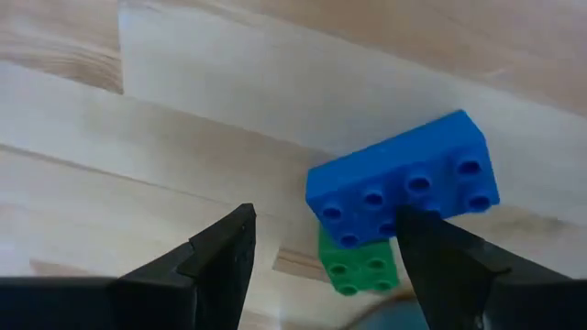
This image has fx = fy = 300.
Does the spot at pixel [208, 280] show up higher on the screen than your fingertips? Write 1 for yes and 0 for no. 0
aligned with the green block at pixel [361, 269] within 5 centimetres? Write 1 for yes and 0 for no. 1
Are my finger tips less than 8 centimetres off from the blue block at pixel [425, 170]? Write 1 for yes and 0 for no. 1
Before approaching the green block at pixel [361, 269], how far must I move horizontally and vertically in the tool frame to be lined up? right: 1.7 centimetres / down: 3.1 centimetres
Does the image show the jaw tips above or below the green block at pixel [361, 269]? above
